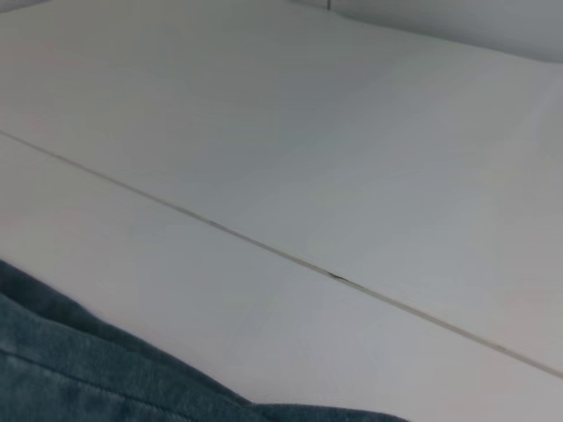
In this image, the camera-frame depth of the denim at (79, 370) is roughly 309mm.
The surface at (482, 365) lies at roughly 329mm from the camera.
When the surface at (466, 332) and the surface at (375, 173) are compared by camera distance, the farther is the surface at (375, 173).
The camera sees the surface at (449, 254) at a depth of 414mm.
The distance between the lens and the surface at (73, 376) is 307mm.
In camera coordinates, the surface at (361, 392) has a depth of 309mm.
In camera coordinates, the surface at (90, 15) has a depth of 870mm.
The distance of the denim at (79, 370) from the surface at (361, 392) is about 163mm.
